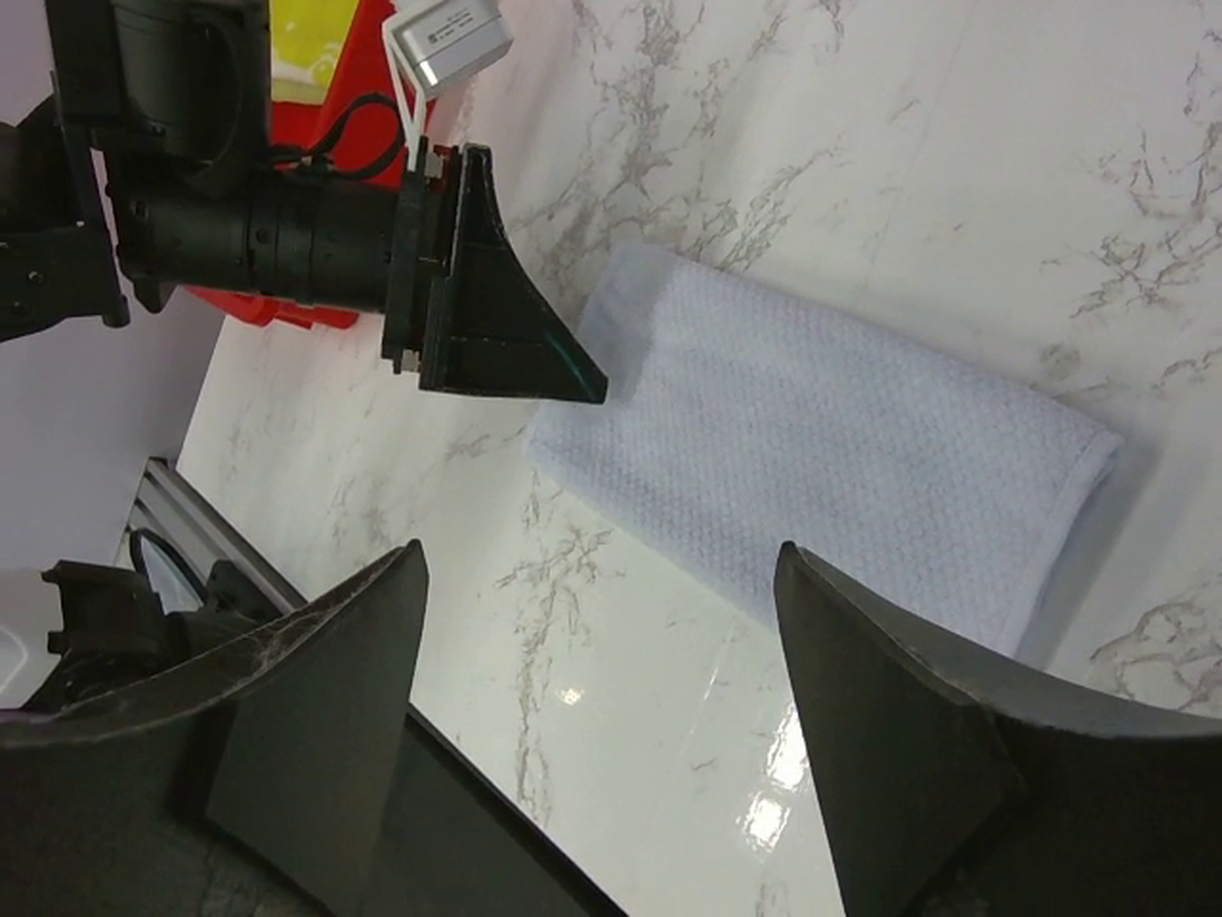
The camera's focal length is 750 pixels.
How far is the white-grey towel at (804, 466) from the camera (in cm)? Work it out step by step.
Physical size: about 20.0 cm
Edges: (611, 388), (1050, 566)
Size in the image = sqrt((1050 - 611)^2 + (566 - 388)^2) = 474 px
Depth = focal length * physical size / size in the image = 750 * 20.0 / 474 = 31.6 cm
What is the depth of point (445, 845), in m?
0.401
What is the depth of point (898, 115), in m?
0.314
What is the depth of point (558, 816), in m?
0.363
